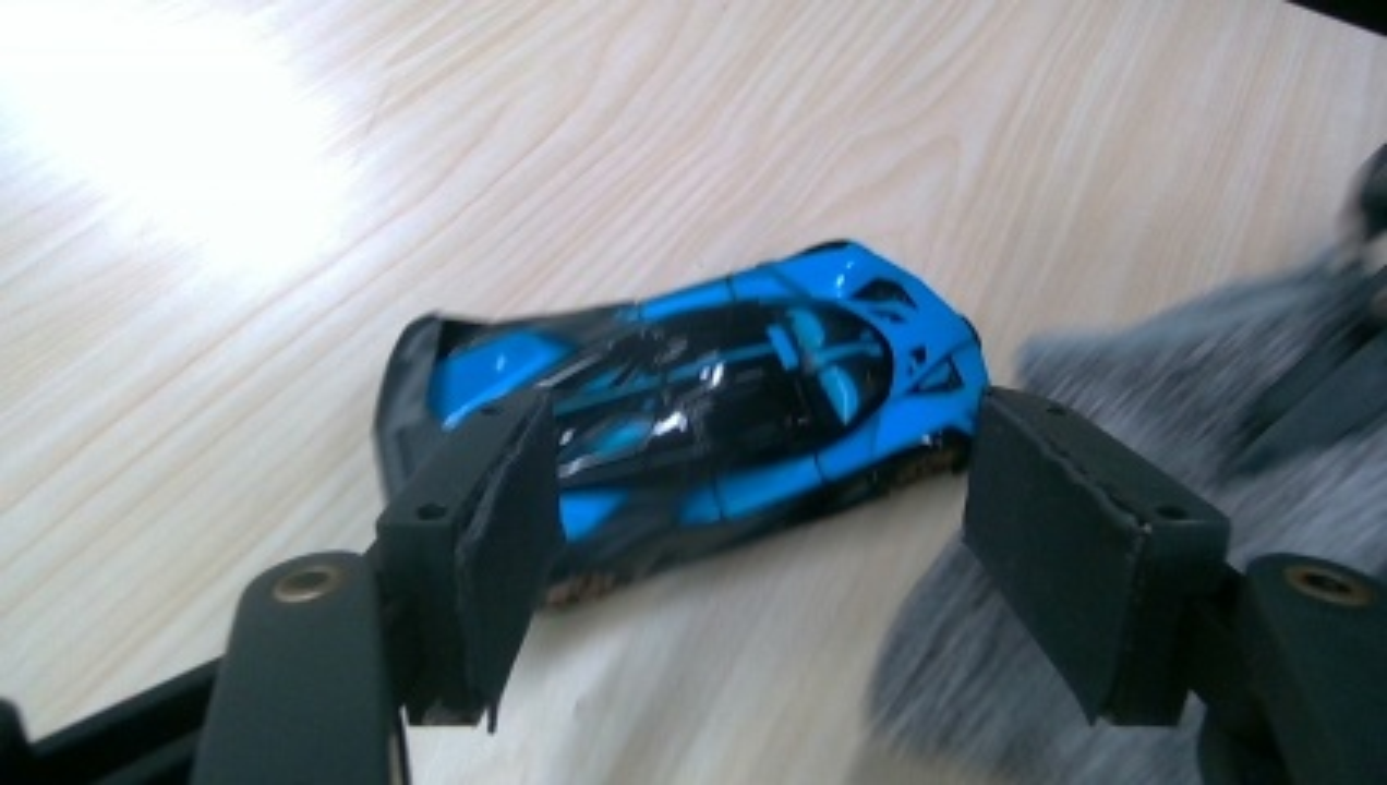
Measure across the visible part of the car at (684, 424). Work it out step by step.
True size ~ 6.3 cm
Edge pixels: (661, 299), (707, 550)
Size in the image = sqrt((707 - 661)**2 + (550 - 299)**2) = 255 px
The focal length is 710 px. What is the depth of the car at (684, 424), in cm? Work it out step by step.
Depth = focal length * true size / size in the image = 710 * 6.3 / 255 = 17.5 cm
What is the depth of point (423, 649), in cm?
7.2
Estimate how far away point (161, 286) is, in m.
0.201
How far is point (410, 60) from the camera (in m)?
0.258
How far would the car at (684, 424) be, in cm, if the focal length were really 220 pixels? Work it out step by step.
Depth = focal length * true size / size in the image = 220 * 6.3 / 255 = 5.4 cm
